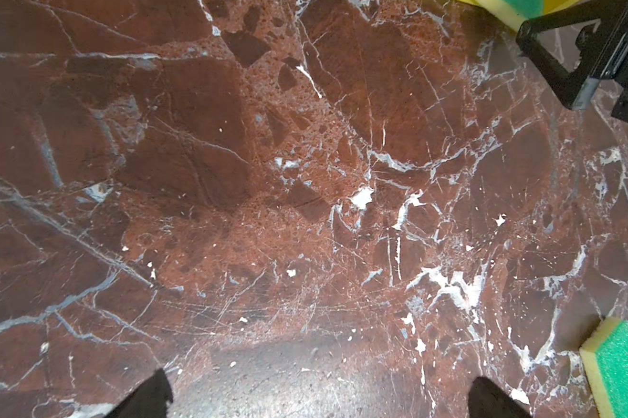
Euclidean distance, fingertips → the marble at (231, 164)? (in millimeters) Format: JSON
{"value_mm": 151}
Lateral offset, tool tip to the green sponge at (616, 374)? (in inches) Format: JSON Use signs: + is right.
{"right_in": 12.6}
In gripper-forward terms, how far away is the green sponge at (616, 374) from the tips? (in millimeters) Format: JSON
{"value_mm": 169}
